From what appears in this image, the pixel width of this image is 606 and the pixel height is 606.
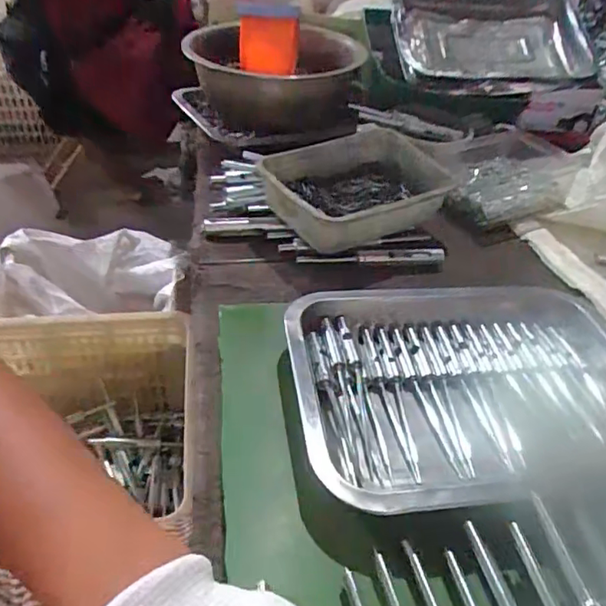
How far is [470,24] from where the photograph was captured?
769mm

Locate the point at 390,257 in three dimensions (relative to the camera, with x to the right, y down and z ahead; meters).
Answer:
(0.085, -0.044, 0.535)

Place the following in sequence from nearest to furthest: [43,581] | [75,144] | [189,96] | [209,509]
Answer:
[43,581]
[209,509]
[189,96]
[75,144]

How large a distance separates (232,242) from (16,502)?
1.086 feet

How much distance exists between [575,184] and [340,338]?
0.408m

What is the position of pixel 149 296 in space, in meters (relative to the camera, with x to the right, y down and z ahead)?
(-0.303, -0.013, 1.095)

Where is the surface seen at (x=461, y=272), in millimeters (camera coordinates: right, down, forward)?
(157, -30, 542)

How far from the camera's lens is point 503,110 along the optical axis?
782 millimetres

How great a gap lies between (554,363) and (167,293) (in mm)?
685

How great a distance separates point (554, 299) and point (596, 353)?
55mm

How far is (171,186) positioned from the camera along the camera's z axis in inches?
72.20

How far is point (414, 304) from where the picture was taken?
0.451m

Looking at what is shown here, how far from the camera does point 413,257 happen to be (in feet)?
1.757

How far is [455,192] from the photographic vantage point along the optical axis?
1.997ft

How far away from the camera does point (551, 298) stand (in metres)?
0.466

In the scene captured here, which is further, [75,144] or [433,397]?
[75,144]

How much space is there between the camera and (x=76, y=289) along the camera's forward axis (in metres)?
1.098

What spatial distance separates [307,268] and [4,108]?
5.911 feet

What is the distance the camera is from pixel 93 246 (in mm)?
1111

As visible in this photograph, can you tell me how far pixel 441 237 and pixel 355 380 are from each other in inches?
10.17

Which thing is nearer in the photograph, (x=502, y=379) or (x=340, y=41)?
(x=502, y=379)

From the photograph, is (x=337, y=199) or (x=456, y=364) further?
(x=337, y=199)

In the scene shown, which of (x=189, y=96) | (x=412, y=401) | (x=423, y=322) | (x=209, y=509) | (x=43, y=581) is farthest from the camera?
(x=189, y=96)
